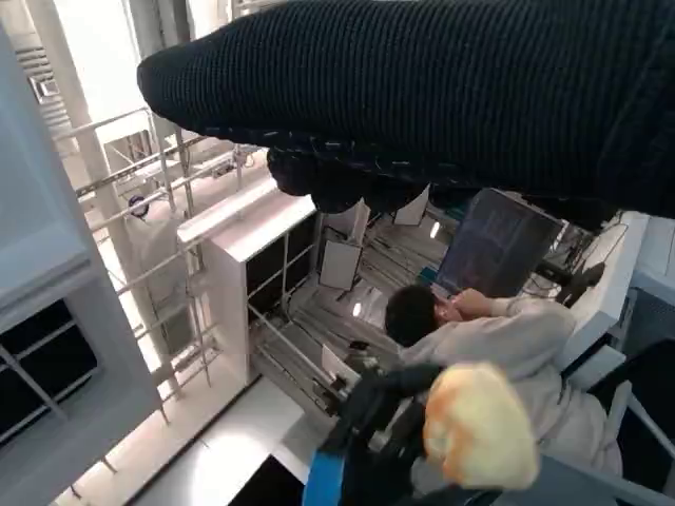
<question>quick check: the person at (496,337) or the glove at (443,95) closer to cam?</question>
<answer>The glove</answer>
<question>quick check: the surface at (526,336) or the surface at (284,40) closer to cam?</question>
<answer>The surface at (284,40)</answer>
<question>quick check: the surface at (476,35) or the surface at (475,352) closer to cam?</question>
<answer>The surface at (476,35)</answer>
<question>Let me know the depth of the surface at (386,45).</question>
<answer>3.0 in</answer>
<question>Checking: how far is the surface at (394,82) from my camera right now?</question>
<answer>3.0 in</answer>
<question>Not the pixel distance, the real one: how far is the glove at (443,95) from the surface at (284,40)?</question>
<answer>1.3 in</answer>
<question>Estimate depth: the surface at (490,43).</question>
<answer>2.7 in</answer>
